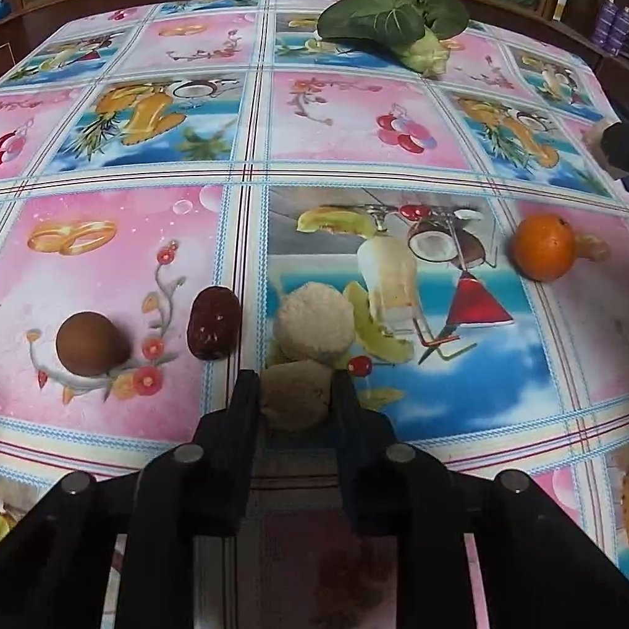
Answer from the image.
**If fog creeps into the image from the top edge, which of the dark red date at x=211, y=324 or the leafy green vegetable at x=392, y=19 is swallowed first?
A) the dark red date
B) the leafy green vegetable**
B

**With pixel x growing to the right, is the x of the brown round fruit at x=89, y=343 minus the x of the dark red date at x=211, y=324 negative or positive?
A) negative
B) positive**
A

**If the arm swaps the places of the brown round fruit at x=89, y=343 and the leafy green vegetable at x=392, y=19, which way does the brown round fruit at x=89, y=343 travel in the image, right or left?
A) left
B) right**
B

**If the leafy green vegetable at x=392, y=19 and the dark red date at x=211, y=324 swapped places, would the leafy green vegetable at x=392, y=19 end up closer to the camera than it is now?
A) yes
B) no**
A

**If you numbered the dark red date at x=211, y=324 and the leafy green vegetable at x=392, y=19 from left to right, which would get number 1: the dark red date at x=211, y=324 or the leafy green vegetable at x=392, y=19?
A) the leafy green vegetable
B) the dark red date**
B

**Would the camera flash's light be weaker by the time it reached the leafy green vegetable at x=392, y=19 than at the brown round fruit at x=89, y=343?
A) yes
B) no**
A

